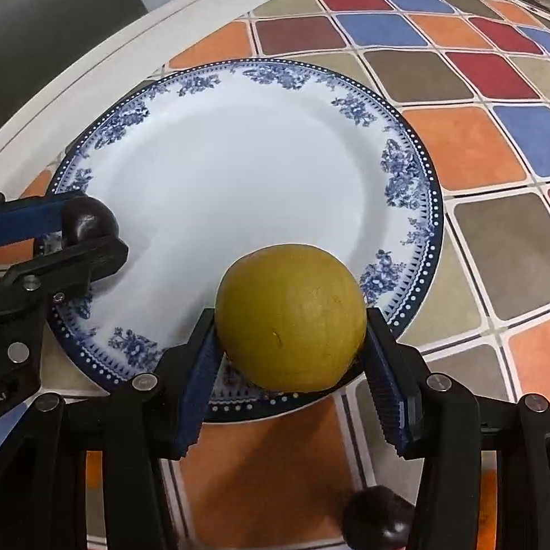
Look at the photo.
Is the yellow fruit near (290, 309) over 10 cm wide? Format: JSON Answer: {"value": false}
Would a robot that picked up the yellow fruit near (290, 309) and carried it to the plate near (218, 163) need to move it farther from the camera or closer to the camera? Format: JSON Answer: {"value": "farther"}
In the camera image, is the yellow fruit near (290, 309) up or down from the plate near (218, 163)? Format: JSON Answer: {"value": "down"}
